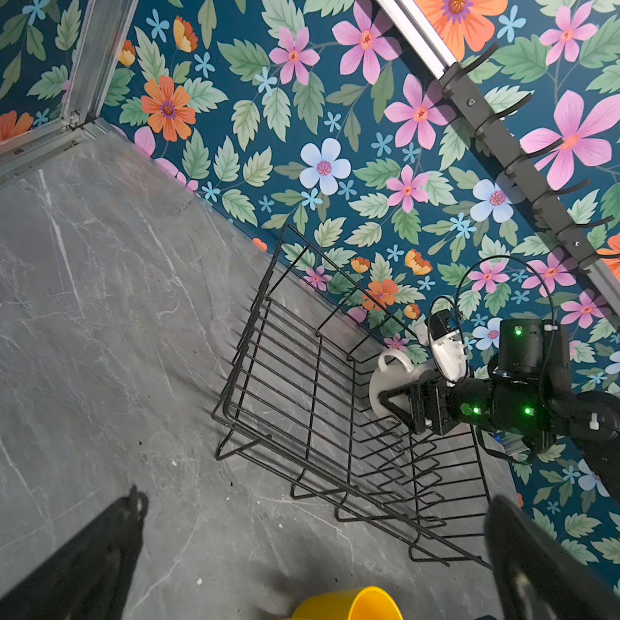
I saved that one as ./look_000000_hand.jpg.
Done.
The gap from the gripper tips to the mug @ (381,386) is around 42.7 centimeters.
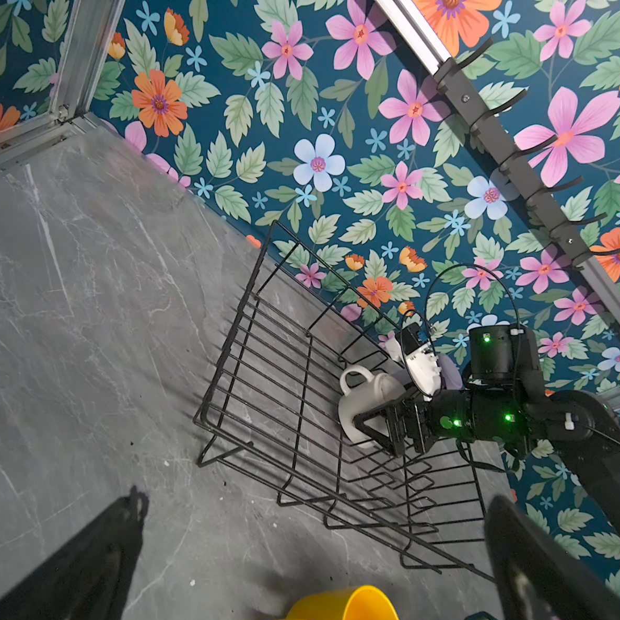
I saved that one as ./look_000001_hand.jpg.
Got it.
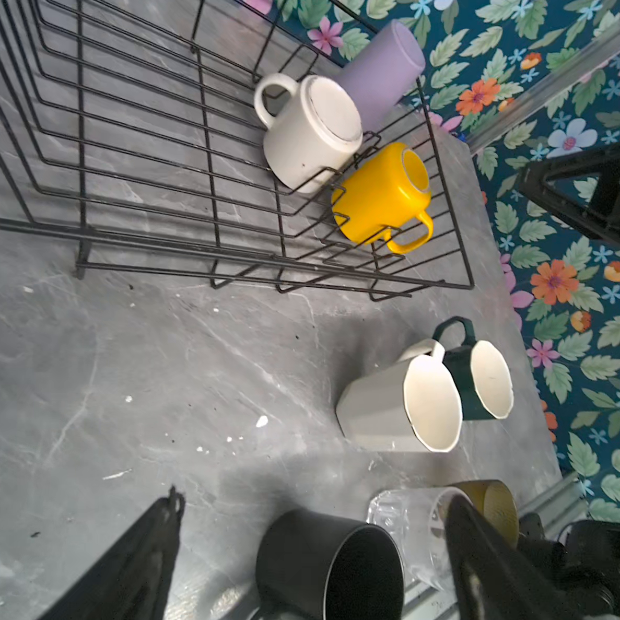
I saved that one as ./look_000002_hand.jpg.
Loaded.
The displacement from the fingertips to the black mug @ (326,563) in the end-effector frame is 1.1 centimeters to the right, 16.7 centimeters down and 8.6 centimeters forward.
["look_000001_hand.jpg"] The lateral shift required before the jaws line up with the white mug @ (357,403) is 6.8 centimeters to the right.
